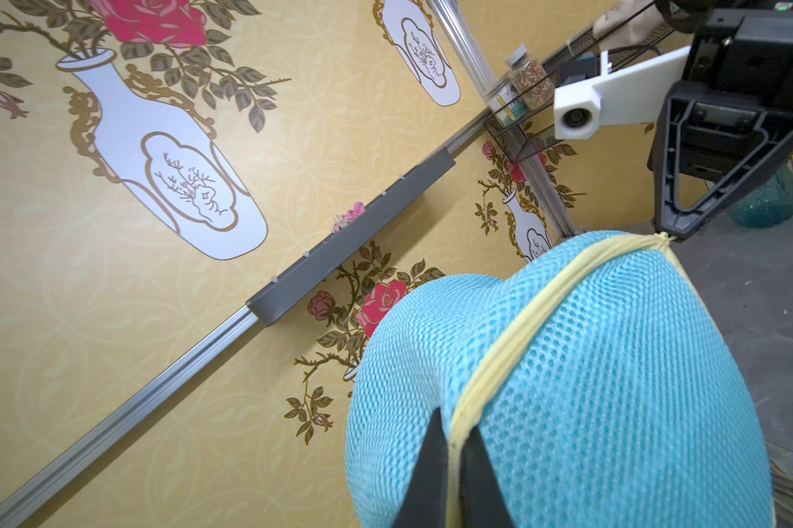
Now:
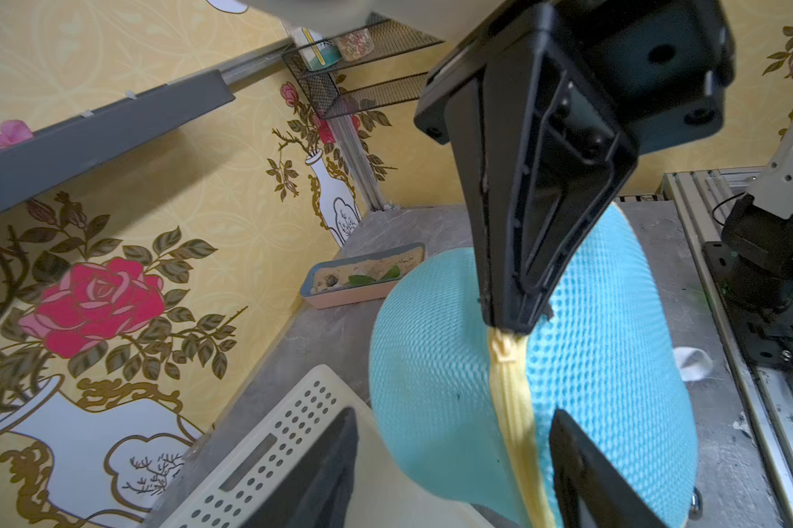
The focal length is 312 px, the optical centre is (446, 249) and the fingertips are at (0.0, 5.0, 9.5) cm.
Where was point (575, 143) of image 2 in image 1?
[730, 130]
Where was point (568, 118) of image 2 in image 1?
[710, 119]
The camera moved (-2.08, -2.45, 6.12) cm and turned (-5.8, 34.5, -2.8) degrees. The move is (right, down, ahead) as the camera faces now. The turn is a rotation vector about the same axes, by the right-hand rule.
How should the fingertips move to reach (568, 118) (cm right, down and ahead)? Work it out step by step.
In image 1: (710, 119)
Lens distortion: small
Corrected for the turn = (710, 119) rotated by (5.8, -34.5, 2.8) degrees = (487, 123)
Disparity in x = 487 - 568 = -81 px
Pixels from centre = 487 - 446 = 41 px
Depth = (focal length * move right - pixels from centre * move ahead) / disparity = (312 * (-2.08) - 41 * 6.12) / (-81) = (-648.96 - 250.92) / (-81) = -899.88 / (-81) = 11.1 cm
Right of the camera ~ 4.3 cm
Down from the camera ~ -4.4 cm
From the fingertips = (right, down, depth) - fingertips = (4.3, -4.4, 11.1) - (0.0, 5.0, 9.5) = (4.3, -9.4, 1.6) cm
Is that point where the fingertips would close? no
